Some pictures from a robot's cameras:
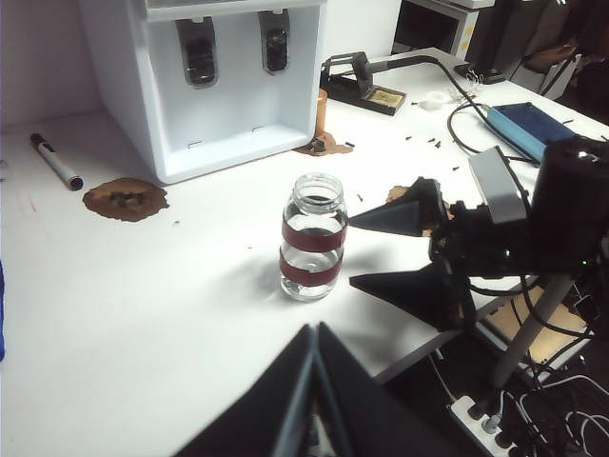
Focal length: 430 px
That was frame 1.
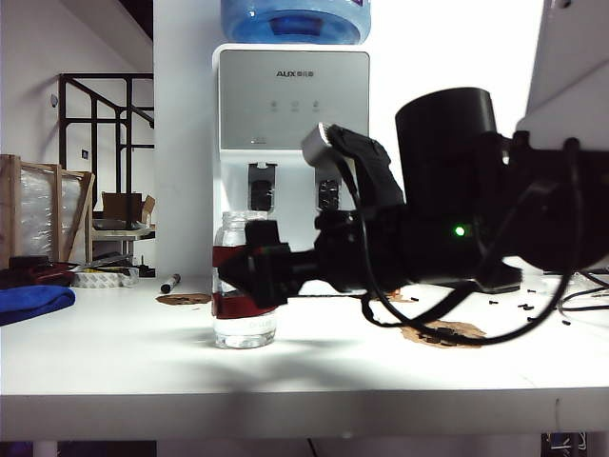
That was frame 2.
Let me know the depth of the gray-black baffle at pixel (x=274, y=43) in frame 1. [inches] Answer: Looks like 21.6 in.
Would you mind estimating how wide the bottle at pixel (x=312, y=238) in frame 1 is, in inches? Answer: The bottle at pixel (x=312, y=238) in frame 1: about 2.4 in.
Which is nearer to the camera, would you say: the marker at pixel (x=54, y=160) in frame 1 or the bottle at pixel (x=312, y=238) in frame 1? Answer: The nearer one is the bottle.
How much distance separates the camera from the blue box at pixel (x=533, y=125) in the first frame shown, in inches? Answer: 28.8 in from the camera.
